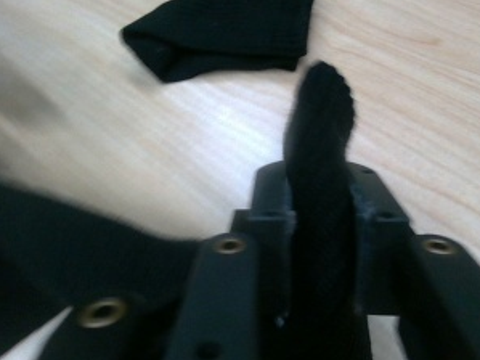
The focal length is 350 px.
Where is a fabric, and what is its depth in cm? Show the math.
Location: (230, 26)
Edges: (122, 32), (307, 32)
Apparent size = 307 - 122 = 185 px
True size ~ 10.3 cm
Depth = focal length * true size / apparent size = 350 * 10.3 / 185 = 19.5 cm
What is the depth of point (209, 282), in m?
0.06
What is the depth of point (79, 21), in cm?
23.3
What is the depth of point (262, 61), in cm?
20.1
